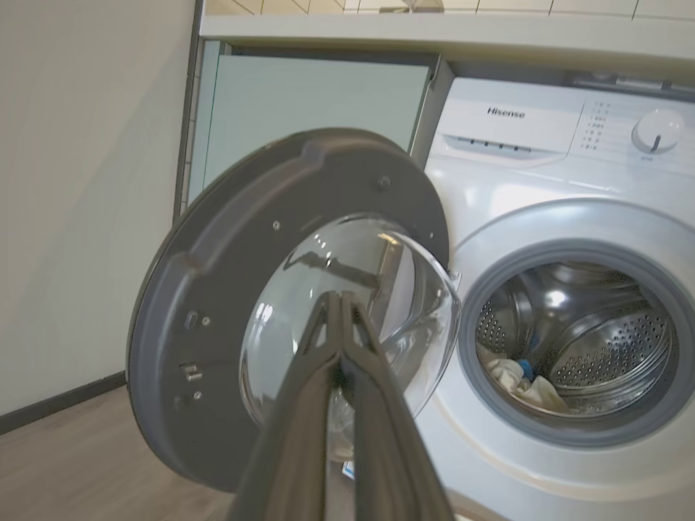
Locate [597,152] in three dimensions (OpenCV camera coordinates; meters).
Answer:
(0.333, -0.144, 0.470)

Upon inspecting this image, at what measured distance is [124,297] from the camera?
87.1 cm

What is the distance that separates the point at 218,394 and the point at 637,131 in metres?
0.57

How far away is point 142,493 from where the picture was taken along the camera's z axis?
649 millimetres

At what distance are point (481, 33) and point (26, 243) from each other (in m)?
0.85

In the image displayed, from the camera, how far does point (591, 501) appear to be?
0.53 m

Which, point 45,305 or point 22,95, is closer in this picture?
point 22,95

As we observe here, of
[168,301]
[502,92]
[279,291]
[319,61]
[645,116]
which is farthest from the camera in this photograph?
[319,61]

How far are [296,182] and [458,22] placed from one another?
1.154 feet

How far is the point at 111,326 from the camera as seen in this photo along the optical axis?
86.8cm

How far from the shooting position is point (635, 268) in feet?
1.54

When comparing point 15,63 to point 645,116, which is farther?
point 15,63

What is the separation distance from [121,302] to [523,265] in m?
0.88

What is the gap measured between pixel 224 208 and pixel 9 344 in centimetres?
74.8

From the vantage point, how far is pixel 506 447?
1.938 feet

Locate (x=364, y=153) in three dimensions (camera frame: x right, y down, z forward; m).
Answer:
(0.017, -0.107, 0.354)

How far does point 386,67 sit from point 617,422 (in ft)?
2.13

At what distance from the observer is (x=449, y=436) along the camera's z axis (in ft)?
2.04

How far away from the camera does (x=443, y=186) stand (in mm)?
572

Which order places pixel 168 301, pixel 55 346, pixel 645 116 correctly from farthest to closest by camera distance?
1. pixel 55 346
2. pixel 645 116
3. pixel 168 301

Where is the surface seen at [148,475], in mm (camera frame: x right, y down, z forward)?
(-385, 417, 686)

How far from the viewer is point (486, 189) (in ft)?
1.76

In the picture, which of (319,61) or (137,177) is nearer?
(319,61)
